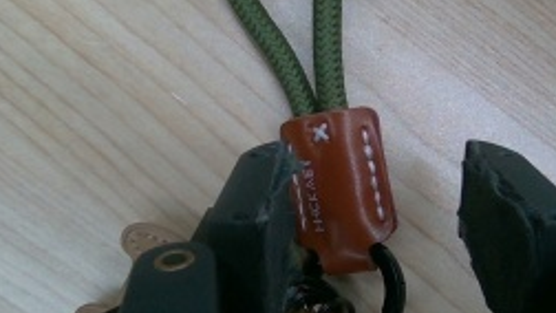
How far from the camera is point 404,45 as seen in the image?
12.5 cm

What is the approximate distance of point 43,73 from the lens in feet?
0.44

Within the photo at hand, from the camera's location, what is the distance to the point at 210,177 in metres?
0.13

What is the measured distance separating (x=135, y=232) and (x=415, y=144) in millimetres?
76

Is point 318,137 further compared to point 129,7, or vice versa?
point 129,7

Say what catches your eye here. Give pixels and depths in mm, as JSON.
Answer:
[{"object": "counter", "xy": [38, 56], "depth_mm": 135}, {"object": "keychain", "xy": [336, 144], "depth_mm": 111}]

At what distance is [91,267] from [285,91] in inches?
2.68

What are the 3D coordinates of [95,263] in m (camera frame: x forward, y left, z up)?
(0.131, 0.046, -0.028)

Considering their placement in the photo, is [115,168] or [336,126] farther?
[115,168]

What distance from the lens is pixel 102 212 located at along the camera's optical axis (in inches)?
5.18

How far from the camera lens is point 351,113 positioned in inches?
4.41

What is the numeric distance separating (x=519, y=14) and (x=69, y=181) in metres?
0.13

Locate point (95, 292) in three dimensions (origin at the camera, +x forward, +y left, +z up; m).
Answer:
(0.131, 0.046, -0.035)

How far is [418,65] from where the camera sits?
0.408 feet

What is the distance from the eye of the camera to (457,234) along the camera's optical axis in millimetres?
121

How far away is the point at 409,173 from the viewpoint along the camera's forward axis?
123 mm
